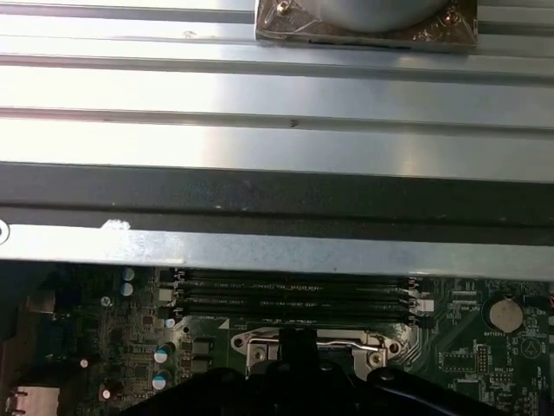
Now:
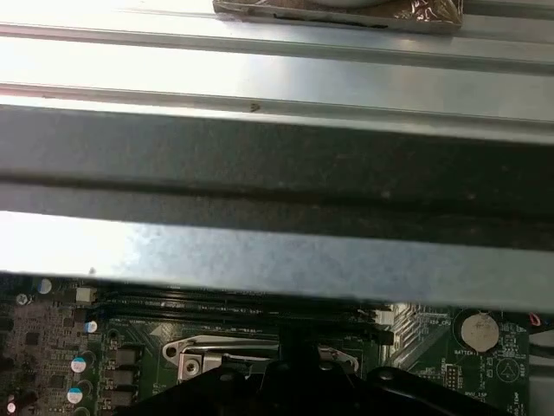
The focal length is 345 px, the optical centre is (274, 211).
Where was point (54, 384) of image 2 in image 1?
[137, 374]
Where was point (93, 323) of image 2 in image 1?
[172, 320]
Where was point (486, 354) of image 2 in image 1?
[512, 334]
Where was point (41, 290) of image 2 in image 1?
[124, 293]
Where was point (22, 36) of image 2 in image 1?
[84, 67]
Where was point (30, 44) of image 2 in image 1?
[92, 74]
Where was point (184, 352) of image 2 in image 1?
[251, 342]
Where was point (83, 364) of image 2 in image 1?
[165, 355]
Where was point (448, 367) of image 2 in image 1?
[479, 346]
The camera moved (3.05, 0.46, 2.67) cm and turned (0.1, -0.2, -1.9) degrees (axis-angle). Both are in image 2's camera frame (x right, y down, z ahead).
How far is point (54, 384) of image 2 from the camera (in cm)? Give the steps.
Match in image 1: (137, 374)
Lens distortion: small
With the camera's turn undone = (137, 374) rotated by (-0.1, 0.2, 1.9) degrees = (133, 370)
Parallax in x = 133 - 54 = 79 px
Pixels from centre = 133 - 274 = -141 px
Depth = (focal length * move right - pixels from centre * move ahead) / parallax = (345 * 3.05 - (-141) * 2.67) / 79 = (1052.25 - (-376.47)) / 79 = 1428.72 / 79 = 18.1 cm
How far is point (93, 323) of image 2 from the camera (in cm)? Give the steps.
Match in image 1: (172, 320)
Lens distortion: small
With the camera's turn undone = (172, 320) rotated by (-0.1, 0.2, 1.9) degrees = (170, 317)
Parallax in x = 170 - 93 = 77 px
Pixels from centre = 170 - 274 = -104 px
Depth = (focal length * move right - pixels from centre * move ahead) / parallax = (345 * 3.05 - (-104) * 2.67) / 77 = (1052.25 - (-277.68)) / 77 = 1329.93 / 77 = 17.3 cm
